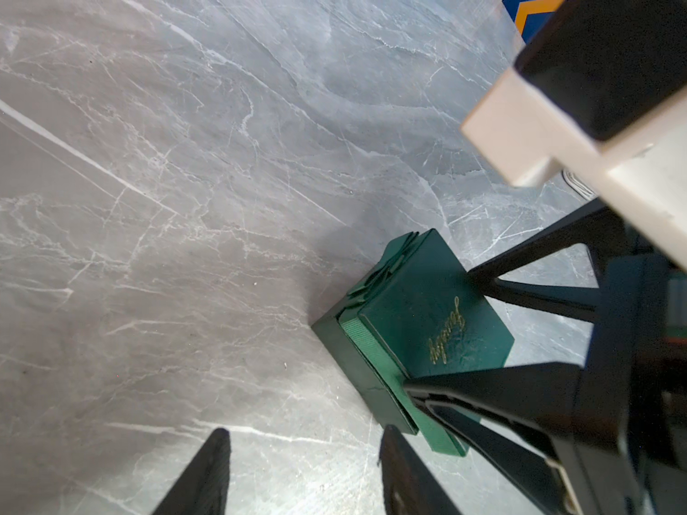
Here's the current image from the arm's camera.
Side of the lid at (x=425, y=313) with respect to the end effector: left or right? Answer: right
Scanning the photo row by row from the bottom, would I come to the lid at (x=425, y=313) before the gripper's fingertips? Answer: no
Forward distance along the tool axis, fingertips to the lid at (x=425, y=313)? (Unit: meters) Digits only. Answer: 0.077
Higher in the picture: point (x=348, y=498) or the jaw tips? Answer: the jaw tips
